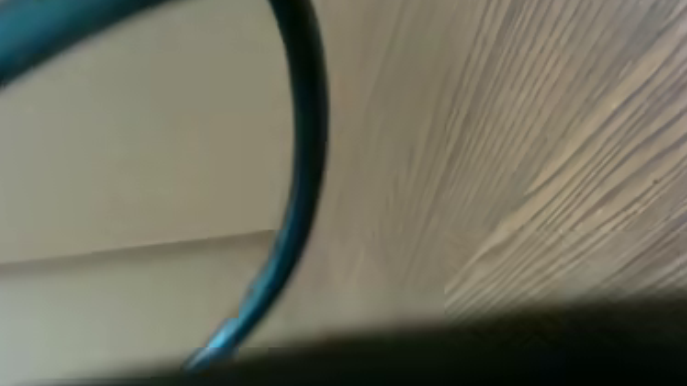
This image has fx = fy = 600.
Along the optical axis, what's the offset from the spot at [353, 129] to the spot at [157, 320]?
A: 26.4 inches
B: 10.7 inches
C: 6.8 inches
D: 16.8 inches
D
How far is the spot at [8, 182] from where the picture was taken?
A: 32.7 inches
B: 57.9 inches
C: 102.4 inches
A
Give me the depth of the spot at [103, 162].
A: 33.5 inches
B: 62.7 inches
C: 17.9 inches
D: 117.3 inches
A
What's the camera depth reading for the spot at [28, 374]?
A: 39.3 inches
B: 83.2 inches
A
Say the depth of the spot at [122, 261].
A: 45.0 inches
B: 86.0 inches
A
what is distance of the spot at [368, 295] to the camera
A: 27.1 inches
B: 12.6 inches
A
